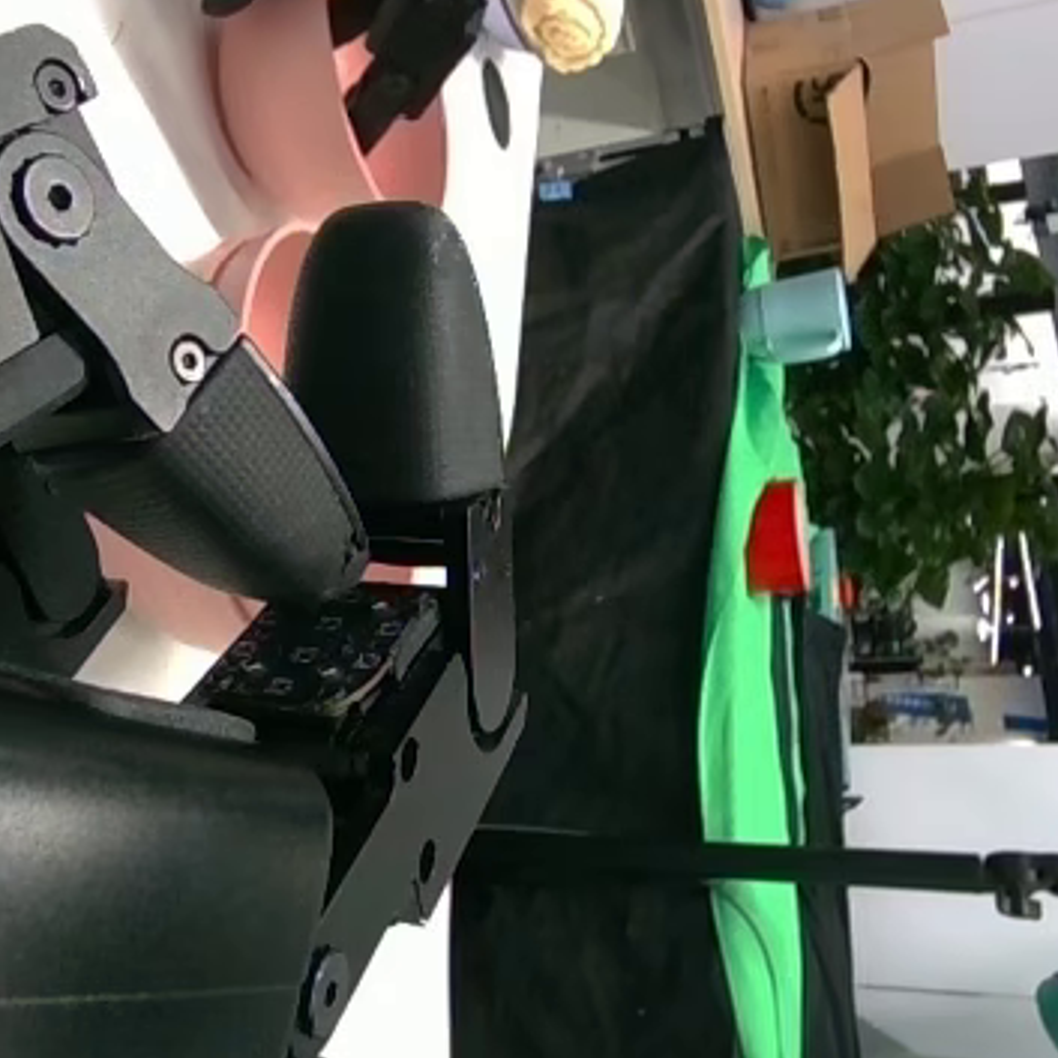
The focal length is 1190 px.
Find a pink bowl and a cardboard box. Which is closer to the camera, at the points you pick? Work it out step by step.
Pink bowl: at (283, 79), depth ≈ 37.6 cm
Cardboard box: at (843, 97), depth ≈ 166.6 cm
Comparison: 37.6 < 166.6
Closer: pink bowl
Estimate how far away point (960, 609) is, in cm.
474.4
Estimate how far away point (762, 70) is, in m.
1.704
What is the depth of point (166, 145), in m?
0.379
